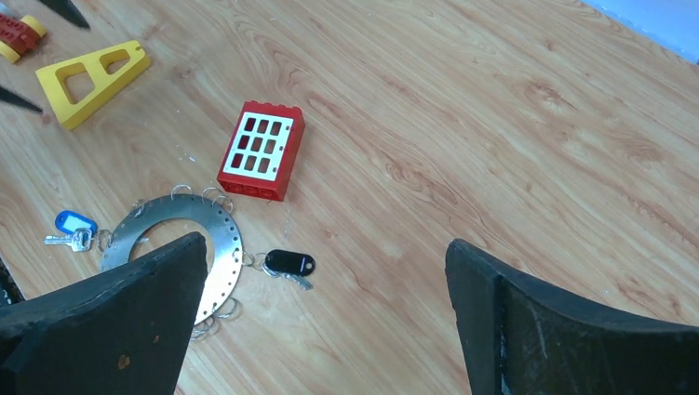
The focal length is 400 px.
Q: The point at (x=36, y=342) nearer to the lens than the point at (x=115, y=256)?
A: yes
Q: The point at (x=363, y=232) nearer to the lens than the point at (x=168, y=1)?
A: yes
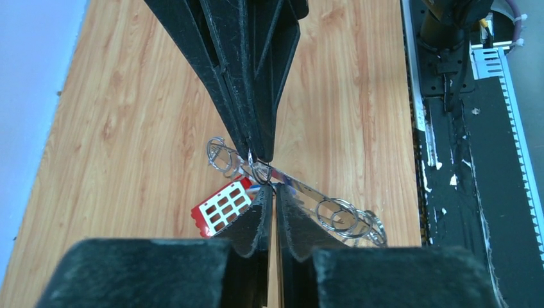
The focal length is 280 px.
Q: The point at (x=484, y=172) nearer to the lens than the point at (x=167, y=226)?
A: yes
Q: The point at (x=122, y=34) nearer to the lens than the point at (x=305, y=144)?
A: no
